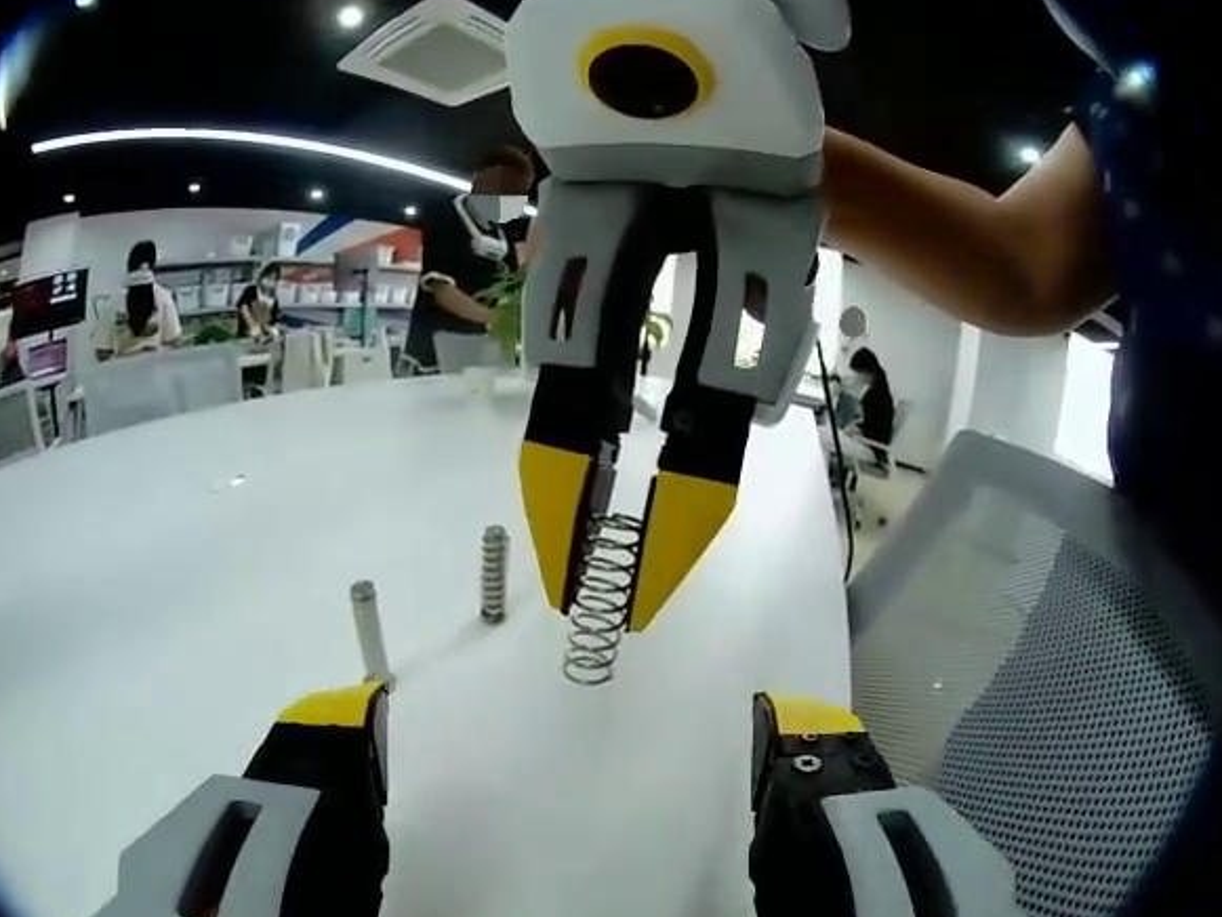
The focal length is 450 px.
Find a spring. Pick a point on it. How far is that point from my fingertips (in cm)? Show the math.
Where the fingertips would meet: at (594, 699), depth ≈ 11.6 cm
Spring: at (600, 608), depth ≈ 12.3 cm
Ahead = object depth - fingertip depth = 12.3 - 11.6 = 0.7 cm
Right of the fingertips ≈ 0.2 cm
Down from the fingertips ≈ -2.5 cm
Distance = √(ahead² + right² + down²) = √(0.7² + 0.2² + (-2.5)²) = 2.6 cm
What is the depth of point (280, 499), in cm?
36.5
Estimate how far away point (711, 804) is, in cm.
14.0
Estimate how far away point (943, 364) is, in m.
3.46
